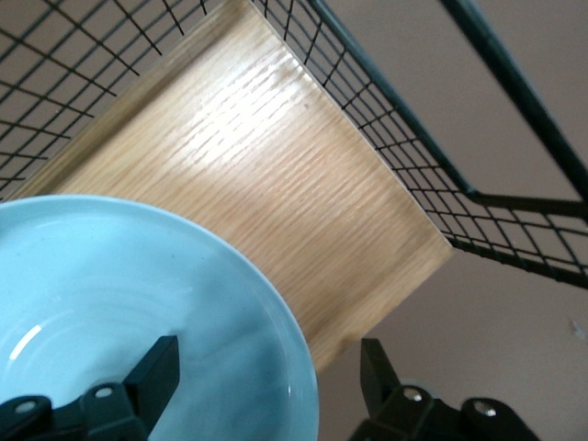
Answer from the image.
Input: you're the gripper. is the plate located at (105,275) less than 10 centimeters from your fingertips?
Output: Yes.
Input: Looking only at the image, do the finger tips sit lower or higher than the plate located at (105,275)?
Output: Lower.
